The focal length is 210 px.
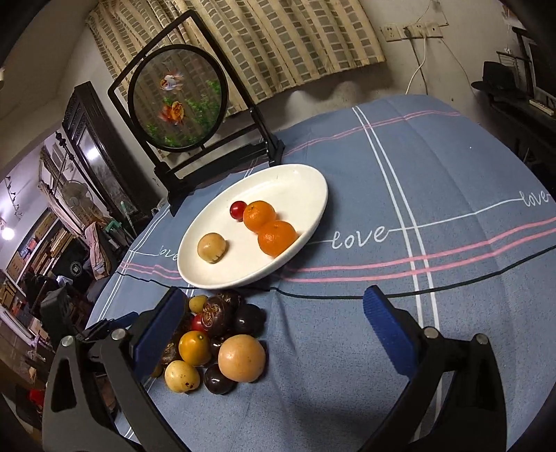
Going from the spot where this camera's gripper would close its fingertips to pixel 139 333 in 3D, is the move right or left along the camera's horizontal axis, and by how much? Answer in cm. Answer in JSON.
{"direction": "left", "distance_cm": 5.5}

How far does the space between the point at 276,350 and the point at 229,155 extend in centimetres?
47.3

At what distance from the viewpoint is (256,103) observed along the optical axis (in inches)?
34.74

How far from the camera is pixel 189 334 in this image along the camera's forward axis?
18.4cm

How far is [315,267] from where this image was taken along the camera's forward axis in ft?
0.740

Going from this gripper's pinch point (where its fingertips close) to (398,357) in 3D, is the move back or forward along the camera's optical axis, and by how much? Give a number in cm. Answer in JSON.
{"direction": "back", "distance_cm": 6.6}

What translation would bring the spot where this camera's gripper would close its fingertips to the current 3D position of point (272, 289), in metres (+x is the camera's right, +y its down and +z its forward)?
(-0.004, 0.031, 0.095)

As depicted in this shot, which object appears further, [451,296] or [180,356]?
[180,356]

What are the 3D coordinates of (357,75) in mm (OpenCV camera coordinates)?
(393, -730, 780)

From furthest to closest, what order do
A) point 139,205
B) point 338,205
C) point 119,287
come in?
point 139,205, point 119,287, point 338,205

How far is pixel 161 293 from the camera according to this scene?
318 mm

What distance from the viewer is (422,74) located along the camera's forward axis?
0.637 meters

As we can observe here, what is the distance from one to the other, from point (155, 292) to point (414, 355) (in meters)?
0.390

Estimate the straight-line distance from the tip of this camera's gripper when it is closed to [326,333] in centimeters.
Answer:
7.9

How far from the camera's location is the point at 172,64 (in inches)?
13.97

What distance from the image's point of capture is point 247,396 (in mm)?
146

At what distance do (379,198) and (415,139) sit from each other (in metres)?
0.156

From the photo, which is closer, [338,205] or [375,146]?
[338,205]

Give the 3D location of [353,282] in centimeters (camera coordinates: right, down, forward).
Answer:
(7.4, 5.2, 18.8)

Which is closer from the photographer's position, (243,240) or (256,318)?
(256,318)

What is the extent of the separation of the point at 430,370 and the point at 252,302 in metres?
0.208

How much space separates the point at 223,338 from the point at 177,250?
0.906 feet

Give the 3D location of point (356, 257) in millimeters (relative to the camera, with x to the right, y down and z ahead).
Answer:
(84, 31, 207)

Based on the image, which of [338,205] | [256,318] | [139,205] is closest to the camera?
[256,318]

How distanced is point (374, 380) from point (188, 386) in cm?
17.2

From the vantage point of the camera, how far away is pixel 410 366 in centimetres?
5.4

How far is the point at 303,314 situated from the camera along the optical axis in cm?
19.1
